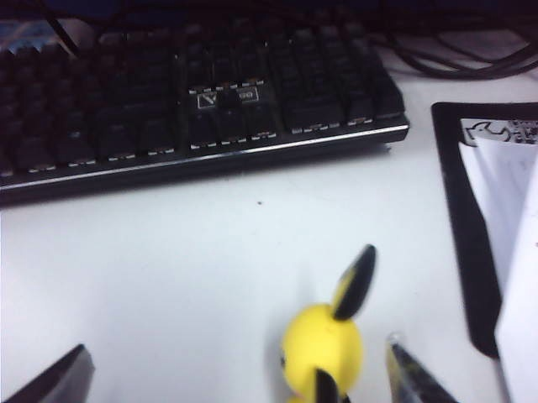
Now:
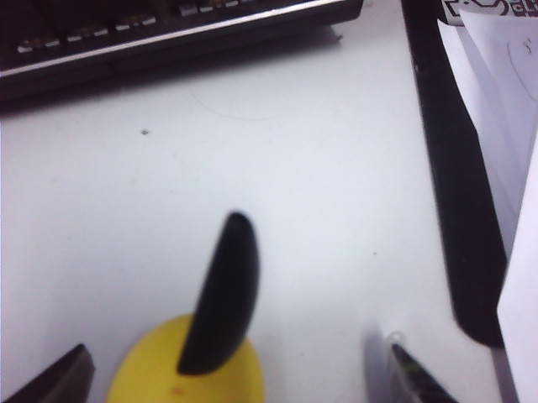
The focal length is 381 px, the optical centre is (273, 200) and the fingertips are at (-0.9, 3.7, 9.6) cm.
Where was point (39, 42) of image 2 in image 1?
[204, 143]
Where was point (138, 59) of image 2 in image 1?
[262, 157]
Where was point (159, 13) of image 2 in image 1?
[278, 131]
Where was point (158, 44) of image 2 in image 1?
[279, 150]
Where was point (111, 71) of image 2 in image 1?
[242, 163]
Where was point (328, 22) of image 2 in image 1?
[384, 141]
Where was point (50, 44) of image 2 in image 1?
[211, 145]
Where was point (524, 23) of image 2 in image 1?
[522, 148]
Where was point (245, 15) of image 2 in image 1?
[332, 136]
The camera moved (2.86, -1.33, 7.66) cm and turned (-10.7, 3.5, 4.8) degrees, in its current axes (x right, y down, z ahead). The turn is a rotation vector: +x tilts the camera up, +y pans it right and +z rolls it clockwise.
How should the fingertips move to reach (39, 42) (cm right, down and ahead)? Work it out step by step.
Match in image 1: (204, 143)
Lens distortion: small
Corrected for the turn = (204, 143) rotated by (10.7, -3.5, -4.8) degrees = (168, 73)
Shift in x = 168 - 39 = 129 px
Pixels from centre = 168 - 273 = -105 px
Depth = (focal length · move right - pixels from centre · move ahead) / shift = (381 · 2.86 - (-105) · 7.66) / 129 = (1089.66 - (-804.3)) / 129 = 1893.96 / 129 = 14.7 cm
Right of the camera = (x - centre x) · depth / focal length = (39 - 273) · 14.7 / 381 = -9.0 cm
Down from the camera = (y - centre y) · depth / focal length = (42 - 200) · 14.7 / 381 = -6.1 cm
From the fingertips = (right, down, depth) - fingertips = (-9.0, -6.1, 14.7) - (-0.9, 3.7, 9.6) = (-8.1, -9.8, 5.1) cm
Between the fingers? no
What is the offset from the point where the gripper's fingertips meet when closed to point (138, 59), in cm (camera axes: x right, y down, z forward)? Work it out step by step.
Match in image 1: (262, 157)
Lens distortion: small
Corrected for the turn = (262, 157) rotated by (10.7, -3.5, -4.8) degrees = (231, 84)
Shift in x = 231 - 138 = 93 px
Pixels from centre = 231 - 273 = -42 px
Depth = (focal length · move right - pixels from centre · move ahead) / shift = (381 · 2.86 - (-42) · 7.66) / 93 = (1089.66 - (-321.72)) / 93 = 1411.38 / 93 = 15.2 cm
Right of the camera = (x - centre x) · depth / focal length = (138 - 273) · 15.2 / 381 = -5.4 cm
Down from the camera = (y - centre y) · depth / focal length = (59 - 200) · 15.2 / 381 = -5.6 cm
From the fingertips = (right, down, depth) - fingertips = (-5.4, -5.6, 15.2) - (-0.9, 3.7, 9.6) = (-4.5, -9.3, 5.6) cm
Between the fingers? no
